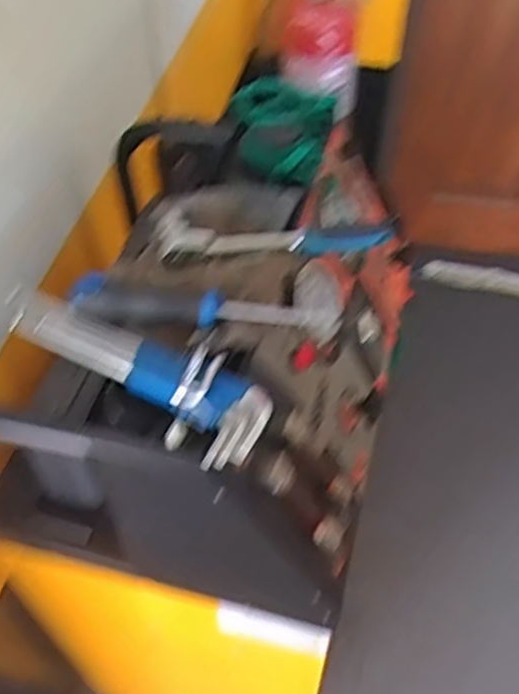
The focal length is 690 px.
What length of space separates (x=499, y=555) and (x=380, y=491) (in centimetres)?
40.6

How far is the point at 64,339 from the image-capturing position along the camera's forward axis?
19.15 inches

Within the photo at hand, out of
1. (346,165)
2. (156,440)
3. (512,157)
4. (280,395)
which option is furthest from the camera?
(512,157)

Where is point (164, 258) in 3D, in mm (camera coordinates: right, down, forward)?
(-72, -67, 527)

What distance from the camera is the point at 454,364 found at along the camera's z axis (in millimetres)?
1946

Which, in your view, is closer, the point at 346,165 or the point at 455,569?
the point at 346,165

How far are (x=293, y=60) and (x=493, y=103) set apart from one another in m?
0.65

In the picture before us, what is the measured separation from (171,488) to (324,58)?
1.08 m

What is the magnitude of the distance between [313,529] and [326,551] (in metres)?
0.03

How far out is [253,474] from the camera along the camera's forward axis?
1.619ft

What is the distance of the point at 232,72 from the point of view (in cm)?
158.2

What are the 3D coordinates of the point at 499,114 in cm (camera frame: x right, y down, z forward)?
(61.4, -59.1, 180.5)

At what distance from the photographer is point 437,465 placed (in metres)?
2.03

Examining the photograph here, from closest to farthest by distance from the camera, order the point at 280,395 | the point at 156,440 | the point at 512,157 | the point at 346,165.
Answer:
1. the point at 156,440
2. the point at 280,395
3. the point at 346,165
4. the point at 512,157

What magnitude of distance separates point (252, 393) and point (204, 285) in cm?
11.0

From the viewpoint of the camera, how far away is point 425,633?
2.06 metres

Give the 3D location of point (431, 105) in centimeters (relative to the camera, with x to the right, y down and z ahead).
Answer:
(45.2, -63.1, 185.5)

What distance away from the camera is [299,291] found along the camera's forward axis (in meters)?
0.60

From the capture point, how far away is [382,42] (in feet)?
4.70

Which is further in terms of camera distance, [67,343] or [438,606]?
[438,606]

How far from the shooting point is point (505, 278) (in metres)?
1.82

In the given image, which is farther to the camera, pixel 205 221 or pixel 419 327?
pixel 419 327

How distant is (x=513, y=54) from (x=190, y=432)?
1526 mm
